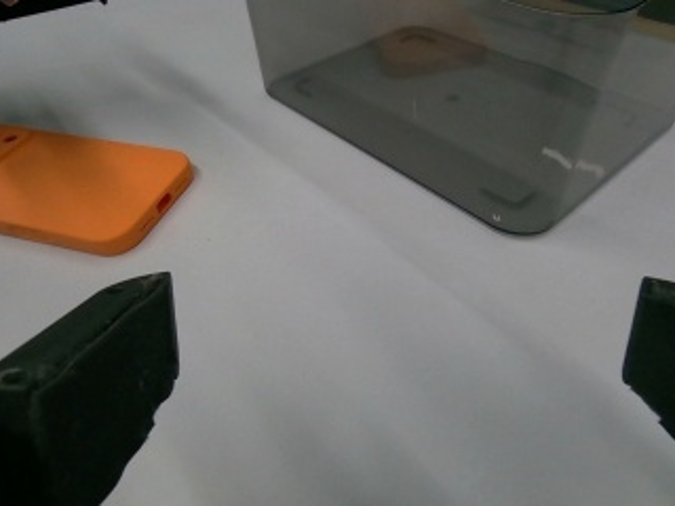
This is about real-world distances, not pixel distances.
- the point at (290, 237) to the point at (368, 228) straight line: 38 mm
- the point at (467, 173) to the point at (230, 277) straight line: 119 mm
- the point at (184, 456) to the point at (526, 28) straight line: 187 mm
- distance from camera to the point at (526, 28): 155 mm
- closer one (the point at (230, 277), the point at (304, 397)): the point at (304, 397)
